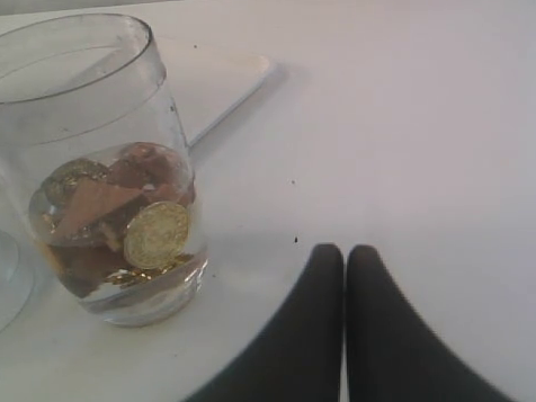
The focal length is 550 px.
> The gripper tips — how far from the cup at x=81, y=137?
0.150 meters
